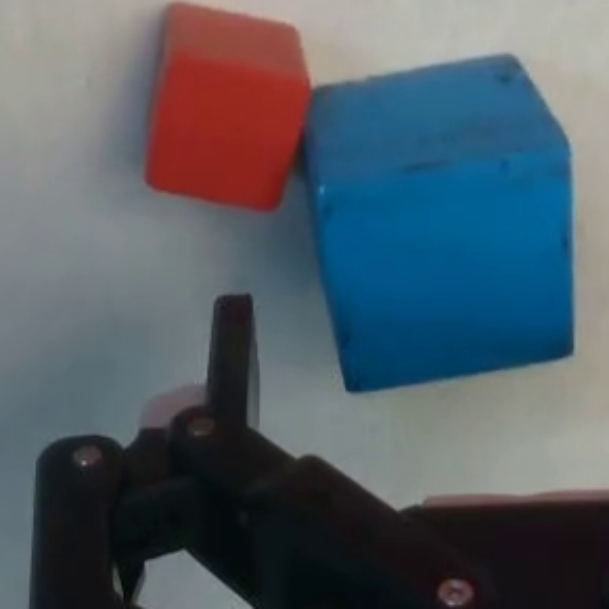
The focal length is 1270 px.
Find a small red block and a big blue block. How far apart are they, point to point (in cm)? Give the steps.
Small red block: pixel (229, 109), depth ≈ 25.4 cm
Big blue block: pixel (440, 216), depth ≈ 25.0 cm
Offset across the image ≈ 4.7 cm
Depth offset = 25.4 − 25.0 = 0.4 cm
Distance = √(offset across the image² + depth offset²) = √(4.7² + 0.4²) = 4.7 cm
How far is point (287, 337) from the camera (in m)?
0.324
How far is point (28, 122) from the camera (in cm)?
28.5
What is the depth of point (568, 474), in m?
0.360
